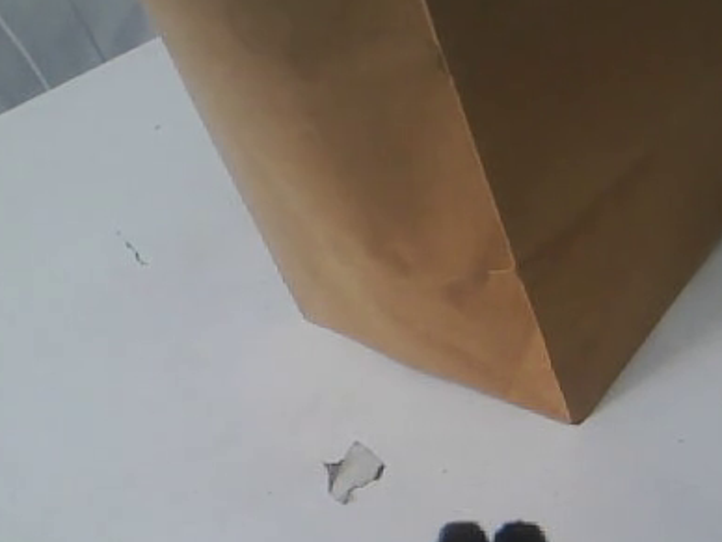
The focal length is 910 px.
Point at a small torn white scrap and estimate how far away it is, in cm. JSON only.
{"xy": [361, 466], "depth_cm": 31.7}
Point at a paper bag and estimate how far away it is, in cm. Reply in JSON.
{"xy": [490, 144], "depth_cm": 23.7}
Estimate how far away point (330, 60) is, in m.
0.243
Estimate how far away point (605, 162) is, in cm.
27.8
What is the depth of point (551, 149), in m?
0.257
